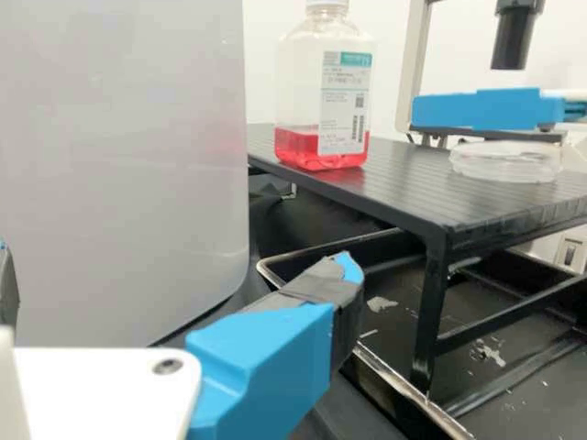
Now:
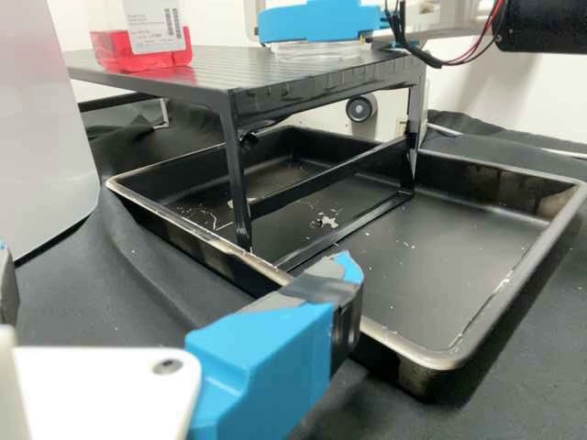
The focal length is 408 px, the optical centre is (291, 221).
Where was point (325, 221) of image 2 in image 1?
[488, 353]
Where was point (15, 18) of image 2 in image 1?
[220, 114]
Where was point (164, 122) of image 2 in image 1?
[291, 193]
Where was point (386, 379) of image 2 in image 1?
out of view
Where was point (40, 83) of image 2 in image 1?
[226, 171]
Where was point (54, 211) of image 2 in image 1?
[209, 288]
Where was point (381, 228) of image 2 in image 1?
[557, 377]
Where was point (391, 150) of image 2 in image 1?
[580, 286]
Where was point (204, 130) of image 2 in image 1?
[333, 208]
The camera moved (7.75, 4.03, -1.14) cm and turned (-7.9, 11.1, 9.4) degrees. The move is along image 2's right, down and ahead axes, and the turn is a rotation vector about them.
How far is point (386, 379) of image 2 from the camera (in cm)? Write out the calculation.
In image 1: out of view, so can't triangulate
Estimated depth ≈ 24.1 cm
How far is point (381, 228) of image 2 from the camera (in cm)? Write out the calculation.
In image 1: (557, 377)
Lens distortion: small
Without the rotation = (557, 377) rotated by (7.9, -11.1, -9.4) degrees = (464, 271)
Parallax in x = 464 - 381 = 83 px
Pixels from centre = 464 - 291 = 173 px
Depth = (focal length * move right - pixels from centre * move ahead) / parallax = (408 * 7.75 - 173 * (-1.14)) / 83 = (3162 - (-197.22)) / 83 = 3359.22 / 83 = 40.5 cm
